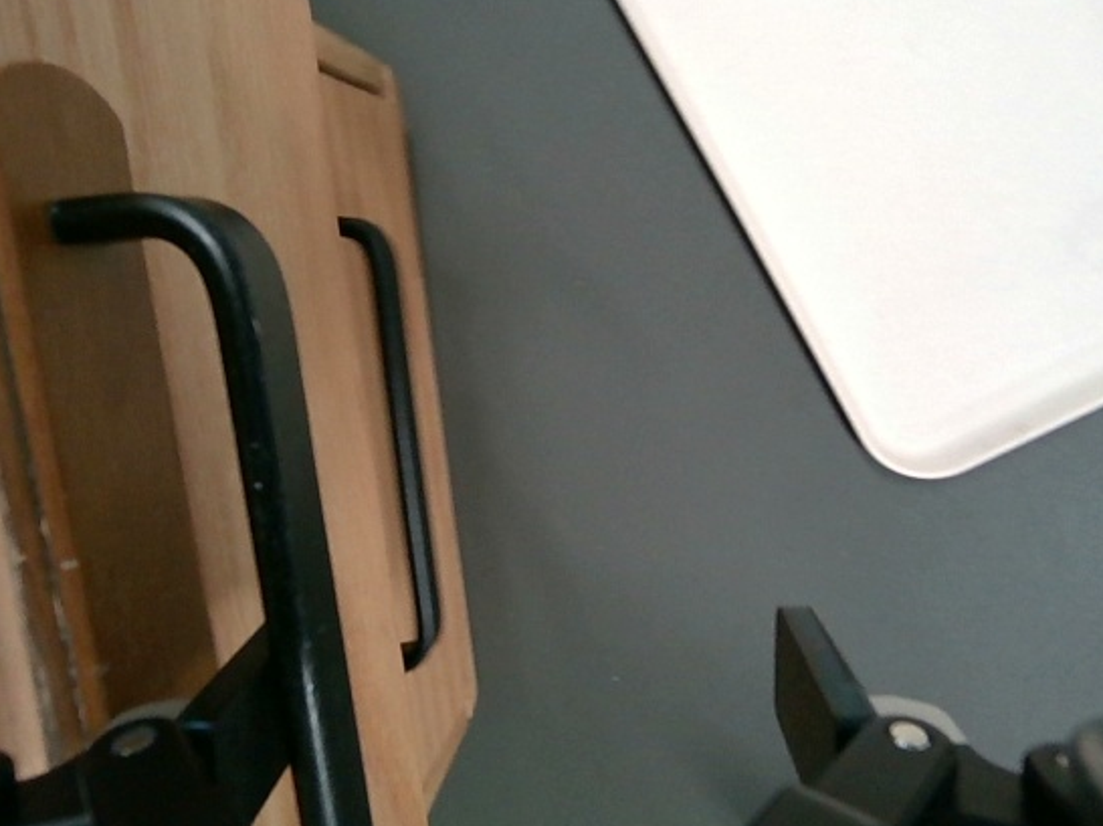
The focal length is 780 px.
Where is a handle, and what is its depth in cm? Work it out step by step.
Pixel: (356, 229)
Edge pixels: (364, 221), (428, 651)
Size in pixels = sqrt((428 - 364)**2 + (651 - 221)**2) = 435 px
Physical size ~ 15.9 cm
Distance = focal length * physical size / size in pixels = 780 * 15.9 / 435 = 28.5 cm
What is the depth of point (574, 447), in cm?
41.0
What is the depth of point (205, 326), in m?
0.178
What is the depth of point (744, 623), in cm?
41.2
